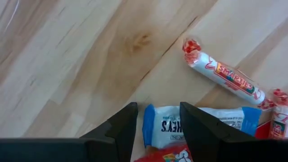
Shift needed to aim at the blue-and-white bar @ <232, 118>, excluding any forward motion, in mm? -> Right: 56 millimeters / down: 8 millimeters.
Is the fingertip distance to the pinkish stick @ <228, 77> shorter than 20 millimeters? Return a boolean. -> False
